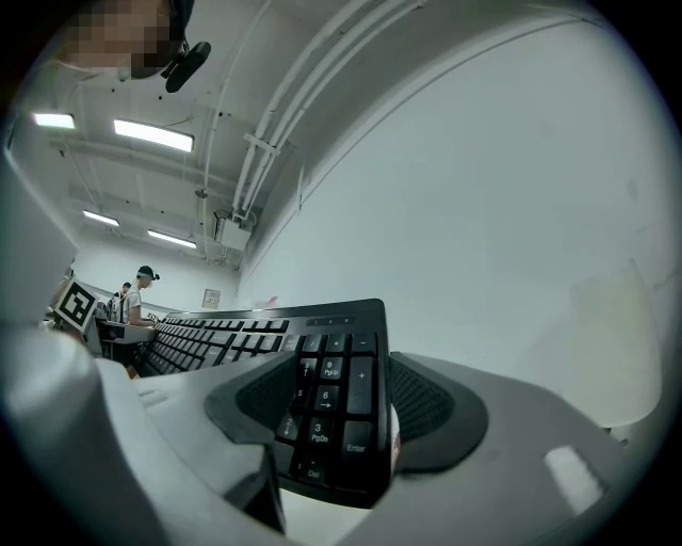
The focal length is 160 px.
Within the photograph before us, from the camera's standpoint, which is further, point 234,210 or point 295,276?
point 234,210

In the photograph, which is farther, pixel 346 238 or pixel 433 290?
pixel 346 238

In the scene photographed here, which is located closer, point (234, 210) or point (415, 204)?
point (415, 204)

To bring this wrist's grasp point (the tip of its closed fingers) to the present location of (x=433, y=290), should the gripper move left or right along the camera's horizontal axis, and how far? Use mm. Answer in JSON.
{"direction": "right", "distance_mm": 234}

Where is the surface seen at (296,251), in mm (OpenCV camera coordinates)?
(-325, -139, 1128)

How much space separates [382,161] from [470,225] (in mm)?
505

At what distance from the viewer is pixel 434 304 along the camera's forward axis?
1.171 ft

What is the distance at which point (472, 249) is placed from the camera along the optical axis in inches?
12.24

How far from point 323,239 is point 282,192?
170.3cm

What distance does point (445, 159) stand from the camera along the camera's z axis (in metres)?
0.392

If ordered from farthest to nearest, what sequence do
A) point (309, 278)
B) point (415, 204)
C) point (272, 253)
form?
point (272, 253), point (309, 278), point (415, 204)

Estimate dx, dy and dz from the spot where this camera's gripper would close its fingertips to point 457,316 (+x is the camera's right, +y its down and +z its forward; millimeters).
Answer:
(266, 50, 201)

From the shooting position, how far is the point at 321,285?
2.527ft

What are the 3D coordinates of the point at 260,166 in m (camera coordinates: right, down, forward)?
(-0.894, -1.139, 1.480)

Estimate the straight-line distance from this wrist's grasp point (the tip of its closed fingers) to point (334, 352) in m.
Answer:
0.007

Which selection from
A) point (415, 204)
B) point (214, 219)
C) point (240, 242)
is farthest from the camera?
point (240, 242)

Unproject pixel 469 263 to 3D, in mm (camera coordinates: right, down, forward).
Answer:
(292, -15, 312)

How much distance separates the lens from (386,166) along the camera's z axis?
59.9 centimetres

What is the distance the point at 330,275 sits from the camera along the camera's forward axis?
0.726m

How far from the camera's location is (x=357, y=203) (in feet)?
2.292

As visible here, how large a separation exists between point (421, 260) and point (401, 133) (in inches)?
23.93

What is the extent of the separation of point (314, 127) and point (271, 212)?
4.640 feet

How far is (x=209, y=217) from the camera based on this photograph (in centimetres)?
271.5

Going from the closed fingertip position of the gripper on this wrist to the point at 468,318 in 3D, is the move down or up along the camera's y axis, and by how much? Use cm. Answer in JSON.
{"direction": "down", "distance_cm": 5.1}

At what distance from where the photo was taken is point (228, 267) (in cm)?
442.4

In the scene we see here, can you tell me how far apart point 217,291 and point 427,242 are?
5364 mm

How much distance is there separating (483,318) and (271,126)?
2012 mm
